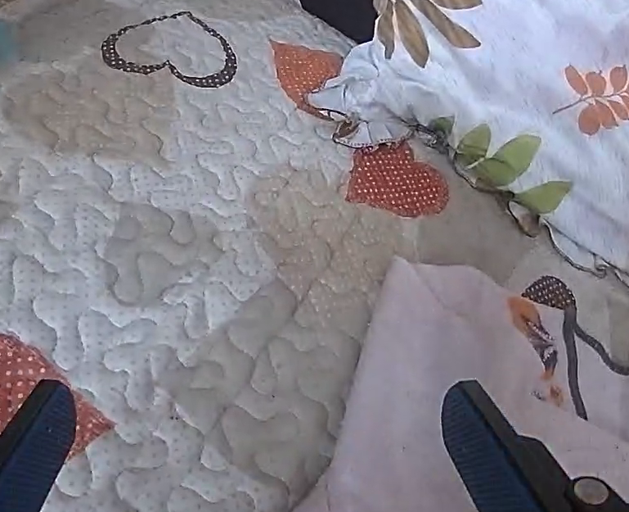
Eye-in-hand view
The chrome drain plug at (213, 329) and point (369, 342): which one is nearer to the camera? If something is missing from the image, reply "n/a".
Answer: n/a
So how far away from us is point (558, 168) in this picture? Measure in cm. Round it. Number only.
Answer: 38
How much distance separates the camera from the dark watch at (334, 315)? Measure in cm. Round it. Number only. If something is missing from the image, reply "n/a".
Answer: n/a
